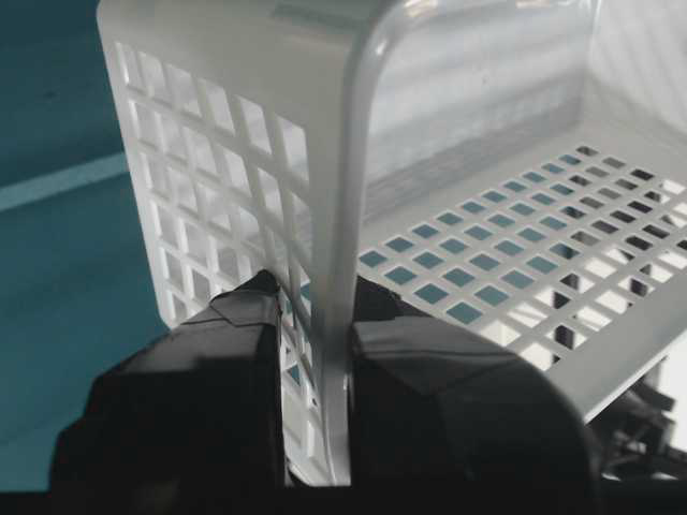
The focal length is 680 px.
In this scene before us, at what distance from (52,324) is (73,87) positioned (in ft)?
0.490

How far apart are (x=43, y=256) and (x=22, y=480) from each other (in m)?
0.157

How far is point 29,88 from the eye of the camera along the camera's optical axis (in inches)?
15.09

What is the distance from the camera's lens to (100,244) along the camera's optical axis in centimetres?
44.1

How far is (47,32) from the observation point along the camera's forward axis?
0.380 meters

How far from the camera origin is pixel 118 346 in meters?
0.475

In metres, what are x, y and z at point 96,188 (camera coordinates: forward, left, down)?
(0.426, 0.144, -0.045)

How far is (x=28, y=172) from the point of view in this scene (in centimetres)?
39.7

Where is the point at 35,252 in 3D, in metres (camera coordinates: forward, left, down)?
(0.416, 0.177, -0.005)

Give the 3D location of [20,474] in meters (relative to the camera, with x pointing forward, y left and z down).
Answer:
(0.457, 0.205, 0.143)

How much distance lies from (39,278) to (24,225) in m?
0.035

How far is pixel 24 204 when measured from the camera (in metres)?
0.402

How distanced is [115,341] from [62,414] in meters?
0.059

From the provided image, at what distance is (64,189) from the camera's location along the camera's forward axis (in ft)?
1.358

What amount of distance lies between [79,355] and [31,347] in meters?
0.034

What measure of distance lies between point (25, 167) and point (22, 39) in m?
0.072

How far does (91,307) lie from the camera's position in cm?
45.0

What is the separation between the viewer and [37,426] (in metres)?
0.454
